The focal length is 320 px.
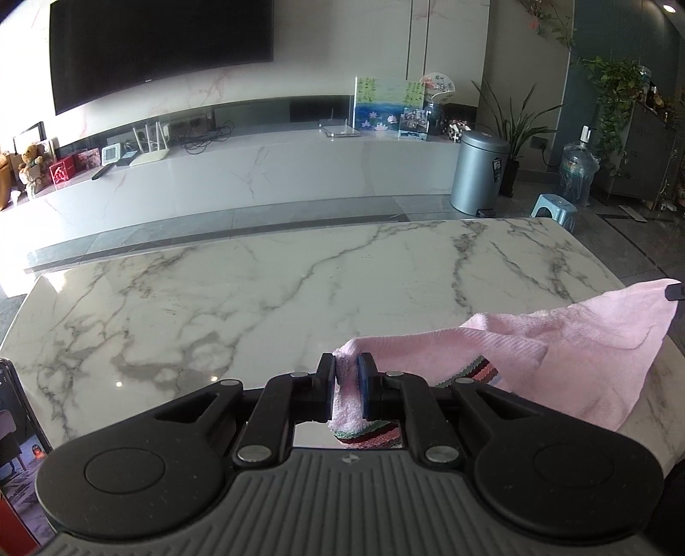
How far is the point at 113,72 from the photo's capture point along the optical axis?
2.840 feet

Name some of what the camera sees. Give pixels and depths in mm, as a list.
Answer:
- dark wall-mounted television (158, 46): 872 mm

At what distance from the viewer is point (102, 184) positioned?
106.6cm

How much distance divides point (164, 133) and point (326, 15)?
3.010 ft

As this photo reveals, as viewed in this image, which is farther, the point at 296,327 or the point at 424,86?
the point at 424,86

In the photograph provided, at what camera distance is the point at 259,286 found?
0.39 m

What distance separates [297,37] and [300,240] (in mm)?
1219

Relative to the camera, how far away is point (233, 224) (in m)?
1.23

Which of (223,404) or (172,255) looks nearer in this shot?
(223,404)

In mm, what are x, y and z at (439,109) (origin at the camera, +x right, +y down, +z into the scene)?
(460, -891, 1394)

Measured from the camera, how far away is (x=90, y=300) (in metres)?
0.35

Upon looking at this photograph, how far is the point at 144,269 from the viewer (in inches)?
16.25

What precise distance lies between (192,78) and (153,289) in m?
1.27

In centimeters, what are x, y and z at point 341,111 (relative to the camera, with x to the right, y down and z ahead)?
(-3.3, -87.1, 143.7)

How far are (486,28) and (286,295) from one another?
5.843 ft

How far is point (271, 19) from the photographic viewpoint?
36.99 inches

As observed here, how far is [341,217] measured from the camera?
1.35 meters

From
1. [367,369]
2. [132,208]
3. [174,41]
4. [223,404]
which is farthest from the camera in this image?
[132,208]
